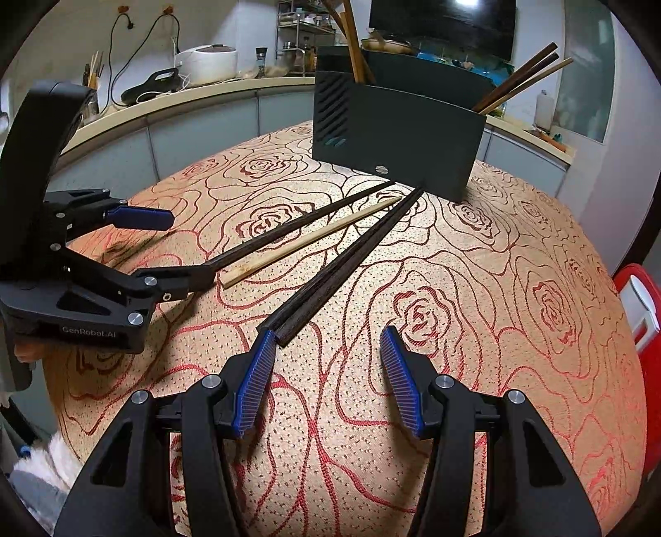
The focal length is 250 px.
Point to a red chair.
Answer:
(638,306)

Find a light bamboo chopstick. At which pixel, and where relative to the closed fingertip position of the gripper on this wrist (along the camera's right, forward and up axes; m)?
[310, 238], offset (-0.015, 0.060, 0.061)

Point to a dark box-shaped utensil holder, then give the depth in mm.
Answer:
(397, 136), 255 mm

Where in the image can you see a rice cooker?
(207, 62)

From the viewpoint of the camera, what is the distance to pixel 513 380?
11.3 cm

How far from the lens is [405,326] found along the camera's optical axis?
141 mm

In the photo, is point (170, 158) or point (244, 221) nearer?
point (244, 221)

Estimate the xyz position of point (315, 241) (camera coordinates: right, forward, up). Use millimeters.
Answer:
(-10, 191, 22)

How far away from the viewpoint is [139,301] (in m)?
0.09

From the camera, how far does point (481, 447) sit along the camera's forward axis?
86 millimetres

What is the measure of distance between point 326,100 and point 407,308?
0.27 meters

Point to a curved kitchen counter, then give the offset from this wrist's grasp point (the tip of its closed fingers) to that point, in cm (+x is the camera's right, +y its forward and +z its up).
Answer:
(186, 99), offset (-39.1, 36.8, 50.6)

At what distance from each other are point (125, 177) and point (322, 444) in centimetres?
71.1

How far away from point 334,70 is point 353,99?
4.8cm

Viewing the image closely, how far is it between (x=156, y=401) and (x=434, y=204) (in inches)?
11.27

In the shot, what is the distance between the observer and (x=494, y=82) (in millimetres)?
184

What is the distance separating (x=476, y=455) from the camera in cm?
8.4

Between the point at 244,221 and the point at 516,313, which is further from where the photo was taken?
the point at 244,221

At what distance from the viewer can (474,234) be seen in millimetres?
222

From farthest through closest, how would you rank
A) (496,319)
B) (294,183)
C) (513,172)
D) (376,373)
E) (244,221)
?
(513,172) > (294,183) > (244,221) > (496,319) > (376,373)

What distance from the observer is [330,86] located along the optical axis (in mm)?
250

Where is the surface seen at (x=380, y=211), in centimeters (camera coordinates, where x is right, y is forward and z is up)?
(4.9, 23.3, 5.6)
